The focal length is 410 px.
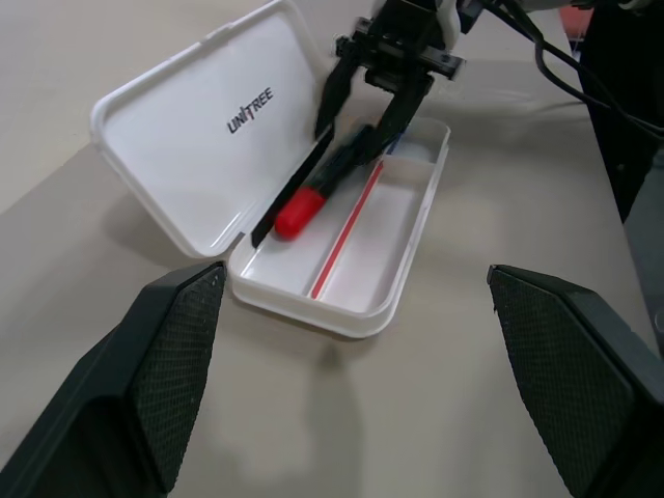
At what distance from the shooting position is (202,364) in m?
0.087

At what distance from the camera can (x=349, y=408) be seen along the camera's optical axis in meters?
0.184

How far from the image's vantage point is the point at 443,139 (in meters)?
0.302

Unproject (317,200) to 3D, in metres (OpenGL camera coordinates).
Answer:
(-0.009, 0.031, -0.259)

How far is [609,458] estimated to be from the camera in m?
0.060

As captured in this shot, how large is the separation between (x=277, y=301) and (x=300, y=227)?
61mm

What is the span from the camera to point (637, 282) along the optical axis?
0.229 m

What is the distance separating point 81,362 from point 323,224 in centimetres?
21.0

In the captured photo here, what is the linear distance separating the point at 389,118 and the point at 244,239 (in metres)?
0.123

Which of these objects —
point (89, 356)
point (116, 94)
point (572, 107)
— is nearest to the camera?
point (89, 356)

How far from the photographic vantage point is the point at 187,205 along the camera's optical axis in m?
0.218

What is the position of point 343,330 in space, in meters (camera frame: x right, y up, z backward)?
(0.006, -0.039, -0.199)

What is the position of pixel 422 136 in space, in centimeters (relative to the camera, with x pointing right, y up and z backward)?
(7.1, 8.8, -31.8)

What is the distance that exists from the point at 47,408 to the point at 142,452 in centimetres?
1.5

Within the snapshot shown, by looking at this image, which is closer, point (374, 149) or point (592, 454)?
point (592, 454)

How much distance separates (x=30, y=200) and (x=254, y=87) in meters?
0.191

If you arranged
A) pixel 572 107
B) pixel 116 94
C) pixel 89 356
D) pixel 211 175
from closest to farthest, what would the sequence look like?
pixel 89 356 → pixel 116 94 → pixel 211 175 → pixel 572 107

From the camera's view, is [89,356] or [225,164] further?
[225,164]

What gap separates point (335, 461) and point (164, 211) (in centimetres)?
14.2

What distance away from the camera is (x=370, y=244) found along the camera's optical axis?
25.0 centimetres

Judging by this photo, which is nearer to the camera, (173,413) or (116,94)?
(173,413)

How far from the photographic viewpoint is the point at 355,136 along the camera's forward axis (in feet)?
0.983

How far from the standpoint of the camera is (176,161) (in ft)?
0.703
